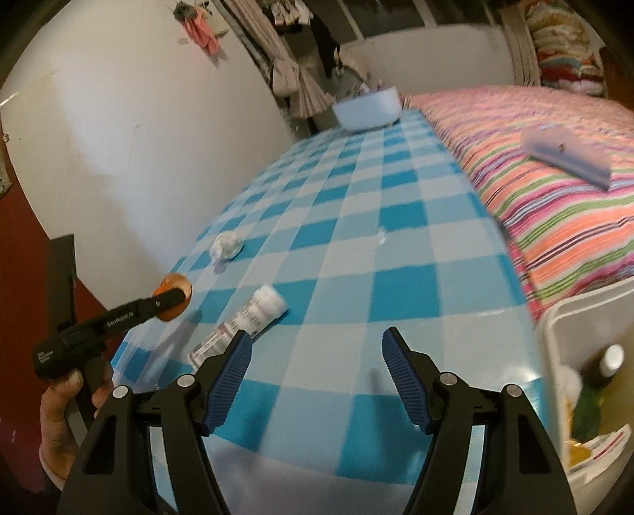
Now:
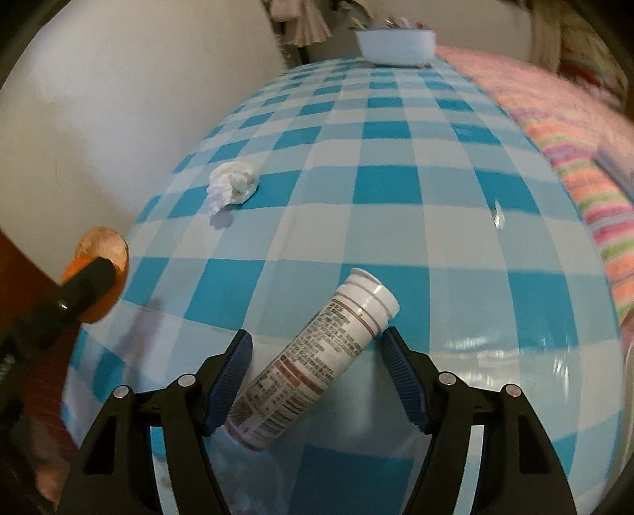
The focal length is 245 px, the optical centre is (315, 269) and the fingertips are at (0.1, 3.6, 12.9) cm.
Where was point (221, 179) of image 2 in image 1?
[216, 243]
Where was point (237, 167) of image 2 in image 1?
[227, 235]
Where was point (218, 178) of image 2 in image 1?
[214, 243]
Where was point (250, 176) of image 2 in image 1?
[235, 241]
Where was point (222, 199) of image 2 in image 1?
[216, 255]
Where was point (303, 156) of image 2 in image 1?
[273, 224]
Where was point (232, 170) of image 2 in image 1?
[223, 237]
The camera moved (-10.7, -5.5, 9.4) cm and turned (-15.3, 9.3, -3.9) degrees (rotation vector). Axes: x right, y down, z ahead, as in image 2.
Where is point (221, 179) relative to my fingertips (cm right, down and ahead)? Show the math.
Match in image 1: (216, 243)
Lens distortion: large, but it mostly cancels out here
Without the rotation = (216, 243) rotated by (15.3, -9.3, 3.9) degrees = (161, 158)
Parallax in x = 161 - 221 = -60 px
Pixels from centre = 161 - 315 = -154 px
Depth = (focal length × move right - pixels from centre × move ahead) / parallax = (245 × (-10.7) - (-154) × 9.4) / (-60) = (-2621.5 - (-1447.6)) / (-60) = -1173.9 / (-60) = 19.6 cm
Right of the camera ≈ -8.4 cm
Down from the camera ≈ -8.0 cm
Offset = (right, down, depth) - fingertips = (-8.4, -8.0, 19.6) - (0.1, 3.6, 12.9) = (-8.5, -11.6, 6.7) cm
Between the fingers? no
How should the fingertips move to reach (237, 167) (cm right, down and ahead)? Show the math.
Match in image 1: (227, 235)
Lens distortion: large, but it mostly cancels out here
Without the rotation = (227, 235) rotated by (15.3, -9.3, 3.9) degrees = (174, 149)
Parallax in x = 174 - 237 = -63 px
Pixels from centre = 174 - 315 = -141 px
Depth = (focal length × move right - pixels from centre × move ahead) / parallax = (245 × (-10.7) - (-141) × 9.4) / (-63) = (-2621.5 - (-1325.4)) / (-63) = -1296.1 / (-63) = 20.6 cm
Right of the camera ≈ -7.3 cm
Down from the camera ≈ -9.5 cm
Offset = (right, down, depth) - fingertips = (-7.3, -9.5, 20.6) - (0.1, 3.6, 12.9) = (-7.4, -13.1, 7.7) cm
Between the fingers? no
